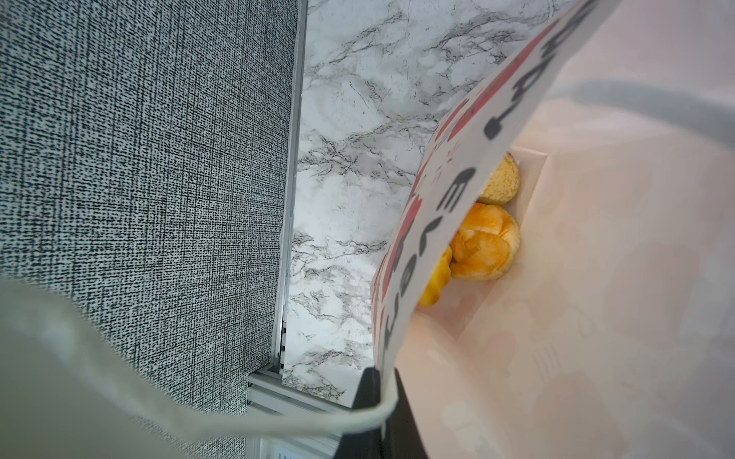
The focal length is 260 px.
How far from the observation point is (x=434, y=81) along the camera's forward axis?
335 millimetres

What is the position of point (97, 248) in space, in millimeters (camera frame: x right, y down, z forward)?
(-273, 13, 251)

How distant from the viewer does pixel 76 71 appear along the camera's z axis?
0.23 m

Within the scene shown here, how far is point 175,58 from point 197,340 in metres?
0.33

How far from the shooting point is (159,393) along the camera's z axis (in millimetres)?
305

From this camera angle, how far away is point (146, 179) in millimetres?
284

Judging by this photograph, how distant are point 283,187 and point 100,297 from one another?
0.28 meters

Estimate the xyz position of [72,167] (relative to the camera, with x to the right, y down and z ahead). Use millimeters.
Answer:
(-275, -57, 232)

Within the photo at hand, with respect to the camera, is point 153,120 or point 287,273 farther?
point 287,273

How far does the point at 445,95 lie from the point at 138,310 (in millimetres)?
437

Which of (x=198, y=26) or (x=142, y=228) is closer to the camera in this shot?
(x=142, y=228)

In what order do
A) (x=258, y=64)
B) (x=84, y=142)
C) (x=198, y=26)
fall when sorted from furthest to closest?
(x=258, y=64), (x=198, y=26), (x=84, y=142)

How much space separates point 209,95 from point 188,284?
0.23m

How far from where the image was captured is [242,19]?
0.37 metres

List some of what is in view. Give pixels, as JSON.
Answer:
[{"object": "bread", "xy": [484, 242]}]

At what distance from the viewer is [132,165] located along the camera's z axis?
0.27 meters

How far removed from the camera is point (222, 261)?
1.236 feet

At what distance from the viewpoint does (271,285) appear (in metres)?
0.47
